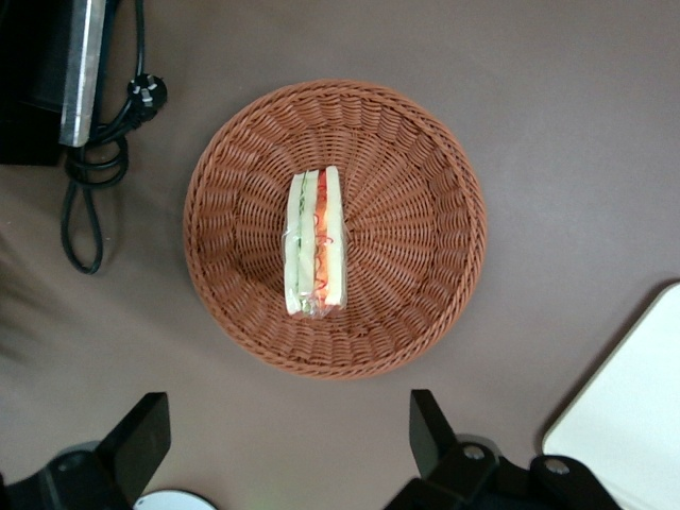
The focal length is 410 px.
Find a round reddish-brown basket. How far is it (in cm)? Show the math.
Pixel: (414, 223)
Opposite edges: (184, 229), (485, 229)
Span in the image = 485 - 184 = 301 px
Actual span ~ 28.8 cm
Depth = focal length * actual span / span in the image = 410 * 28.8 / 301 = 39.2 cm
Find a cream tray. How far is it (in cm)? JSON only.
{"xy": [638, 415], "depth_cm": 47.4}
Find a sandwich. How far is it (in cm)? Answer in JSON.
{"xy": [316, 244], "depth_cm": 35.9}
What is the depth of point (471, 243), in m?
0.39
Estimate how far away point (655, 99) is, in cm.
40.8
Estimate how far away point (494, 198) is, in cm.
43.5
